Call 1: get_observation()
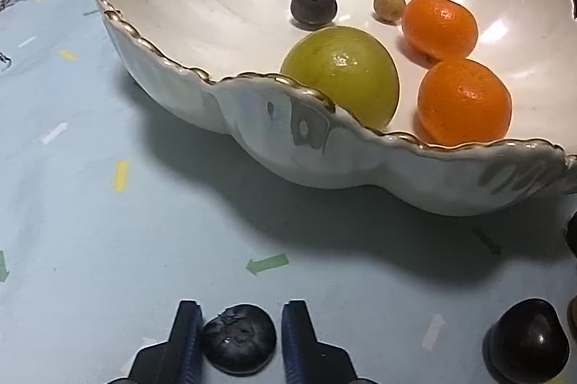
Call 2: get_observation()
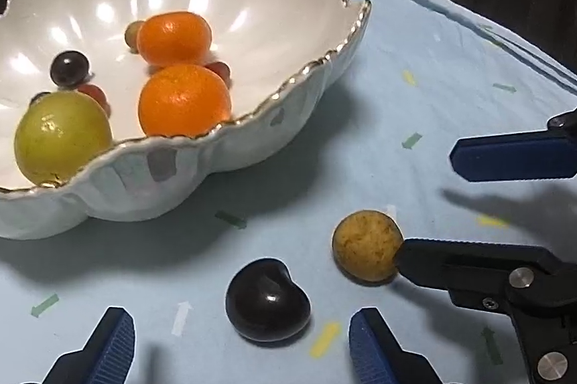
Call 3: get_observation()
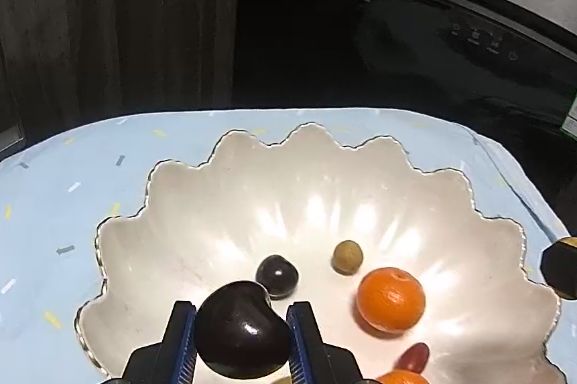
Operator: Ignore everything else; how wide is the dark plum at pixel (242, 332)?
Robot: Around 2.4 cm.
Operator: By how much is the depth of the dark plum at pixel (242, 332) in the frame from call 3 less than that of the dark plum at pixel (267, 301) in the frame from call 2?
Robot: 2.4 cm.
